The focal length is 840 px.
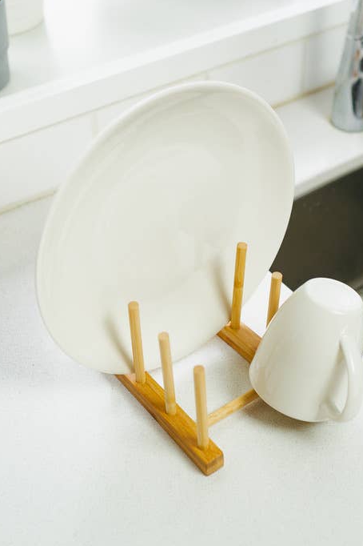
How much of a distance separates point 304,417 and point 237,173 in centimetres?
22

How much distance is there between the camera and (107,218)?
0.67 m

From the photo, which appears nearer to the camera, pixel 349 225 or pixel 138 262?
pixel 138 262

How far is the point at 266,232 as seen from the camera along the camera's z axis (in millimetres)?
807

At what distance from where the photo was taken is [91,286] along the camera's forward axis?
70 cm

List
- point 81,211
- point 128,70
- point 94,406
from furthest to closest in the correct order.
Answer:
point 128,70, point 94,406, point 81,211

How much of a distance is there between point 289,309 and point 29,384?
0.88 feet

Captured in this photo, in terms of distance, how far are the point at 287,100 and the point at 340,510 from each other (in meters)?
0.68

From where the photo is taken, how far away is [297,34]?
115cm

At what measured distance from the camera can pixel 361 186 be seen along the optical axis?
115 cm

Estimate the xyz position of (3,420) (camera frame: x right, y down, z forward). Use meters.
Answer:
(-0.16, 0.13, 0.77)

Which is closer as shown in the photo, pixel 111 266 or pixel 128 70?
pixel 111 266

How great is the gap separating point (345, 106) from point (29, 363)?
0.57m

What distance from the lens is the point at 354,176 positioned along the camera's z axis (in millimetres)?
1129

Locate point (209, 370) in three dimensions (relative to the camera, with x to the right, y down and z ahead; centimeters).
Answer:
(3, 9, 82)

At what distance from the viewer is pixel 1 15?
3.00 feet

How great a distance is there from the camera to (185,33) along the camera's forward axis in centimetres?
109

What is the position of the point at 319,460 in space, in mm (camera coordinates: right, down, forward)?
(119, 162, 728)

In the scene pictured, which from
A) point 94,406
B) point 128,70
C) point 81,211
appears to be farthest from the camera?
point 128,70

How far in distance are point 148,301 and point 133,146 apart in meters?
0.17

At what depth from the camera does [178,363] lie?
825 millimetres

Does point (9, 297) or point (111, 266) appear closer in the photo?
point (111, 266)

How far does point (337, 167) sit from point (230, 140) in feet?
1.28
